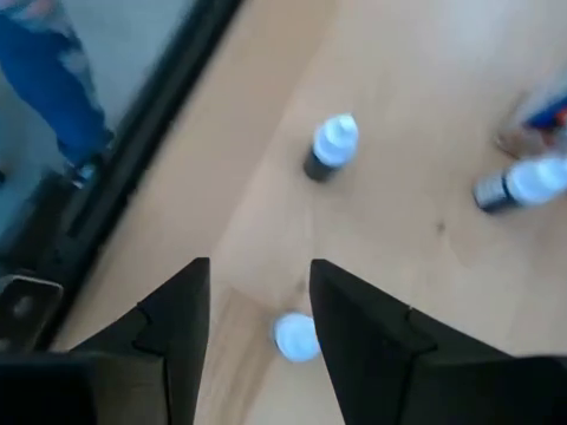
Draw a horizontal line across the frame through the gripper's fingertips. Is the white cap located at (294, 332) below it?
Yes.
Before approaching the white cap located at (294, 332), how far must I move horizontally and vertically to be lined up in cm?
You point straight at the white cap located at (294, 332) after moving 1.4 centimeters to the right and 3.7 centimeters down.
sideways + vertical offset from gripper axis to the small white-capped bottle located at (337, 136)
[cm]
Before approaching the small white-capped bottle located at (337, 136), the arm must first move 3.5 centimeters to the right and 2.9 centimeters up.
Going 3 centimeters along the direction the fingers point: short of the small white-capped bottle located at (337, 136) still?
Yes
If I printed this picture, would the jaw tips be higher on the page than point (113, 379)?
Yes.
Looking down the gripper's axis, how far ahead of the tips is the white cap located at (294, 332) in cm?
The approach-axis offset between the TCP and the white cap located at (294, 332) is 2.2 centimeters.
